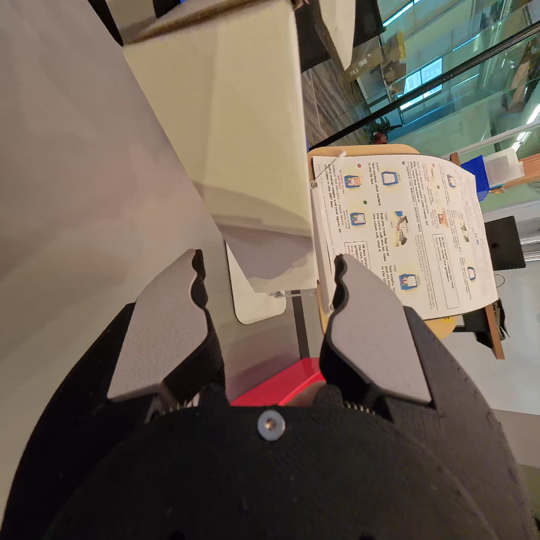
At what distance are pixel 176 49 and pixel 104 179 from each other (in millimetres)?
283

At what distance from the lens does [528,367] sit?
3219 millimetres

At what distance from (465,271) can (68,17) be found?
0.687m

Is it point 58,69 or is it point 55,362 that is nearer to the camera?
point 55,362

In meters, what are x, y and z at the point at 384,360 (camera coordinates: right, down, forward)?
(0.034, 0.027, 0.067)

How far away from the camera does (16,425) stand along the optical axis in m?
0.194

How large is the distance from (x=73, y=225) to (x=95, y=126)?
135 mm

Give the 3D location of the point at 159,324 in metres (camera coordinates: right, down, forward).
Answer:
(-0.038, 0.019, 0.077)

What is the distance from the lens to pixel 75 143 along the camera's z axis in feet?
0.868

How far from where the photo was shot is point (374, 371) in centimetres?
6.4

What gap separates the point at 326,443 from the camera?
1.83 inches

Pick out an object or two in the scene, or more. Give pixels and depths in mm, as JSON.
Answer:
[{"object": "printed instruction sheet", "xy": [409, 233], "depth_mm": 379}]

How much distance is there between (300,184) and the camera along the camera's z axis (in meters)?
0.101

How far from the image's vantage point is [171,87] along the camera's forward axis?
0.245 feet

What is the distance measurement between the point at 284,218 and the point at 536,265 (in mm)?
4809

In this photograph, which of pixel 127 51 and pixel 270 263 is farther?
pixel 270 263

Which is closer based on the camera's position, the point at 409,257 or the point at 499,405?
the point at 409,257

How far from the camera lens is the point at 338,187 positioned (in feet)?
1.219
